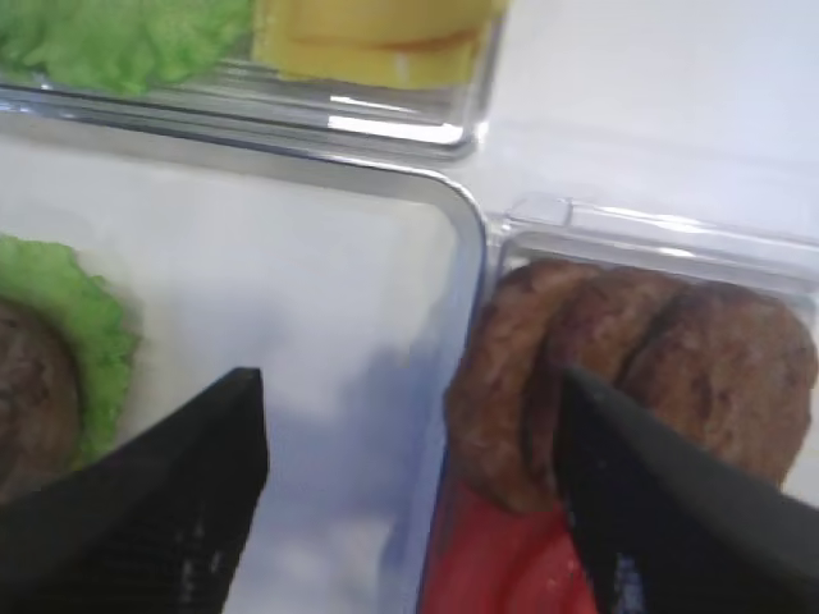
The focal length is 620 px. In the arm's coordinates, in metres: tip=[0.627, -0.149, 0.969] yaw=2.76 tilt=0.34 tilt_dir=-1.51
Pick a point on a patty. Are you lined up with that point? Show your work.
Patty: pixel (484, 395)
Spot straight below the gripper: (457, 330)
Gap right in the picture ≈ 0.013 m
Gap up in the picture ≈ -0.012 m
Picture right, in the arm's axes = (cos(yaw), sin(yaw)) = (cos(2.76), sin(2.76)) = (-0.928, 0.372)
Picture up, in the arm's axes = (-sin(yaw), cos(yaw)) = (-0.372, -0.928)
Move = gap right · picture right + gap up · picture up = 0.013 · (-0.928, 0.372) + (-0.012) · (-0.372, -0.928) = (-0.008, 0.016) m
Target = tip + move = (0.627, -0.149) + (-0.008, 0.016) = (0.619, -0.133) m
Distance to move = √((-0.008)² + 0.016²) = 0.018 m
Lined up (within 0.02 m)? 0.018 < 0.02, so yes
